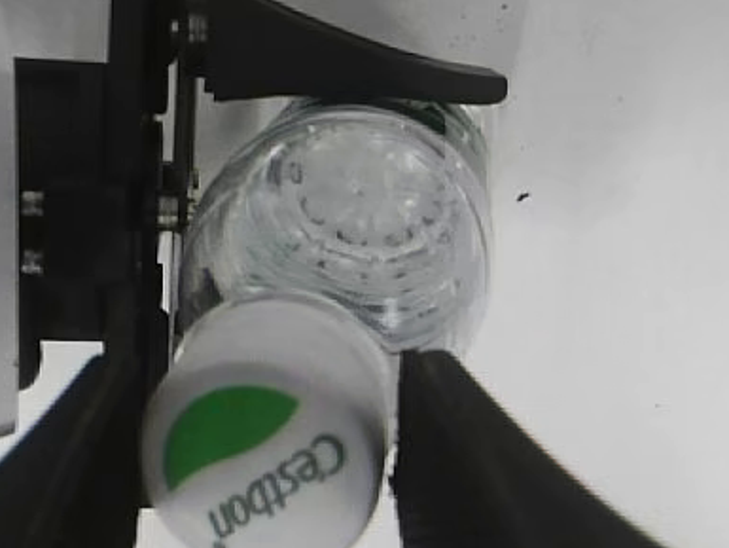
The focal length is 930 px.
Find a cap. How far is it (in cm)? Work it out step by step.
Position in the image: (267, 461)
Endpoints: (147, 418), (388, 452)
Size in pixels = √((388 − 147)² + (452 − 418)²) = 243 px
Real size ≈ 3.0 cm
Depth = focal length × real size ÷ size in pixels = 930 × 3.0 ÷ 243 = 11.5 cm
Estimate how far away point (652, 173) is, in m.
0.260
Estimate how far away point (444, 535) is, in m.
0.096
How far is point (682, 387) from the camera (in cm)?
28.0
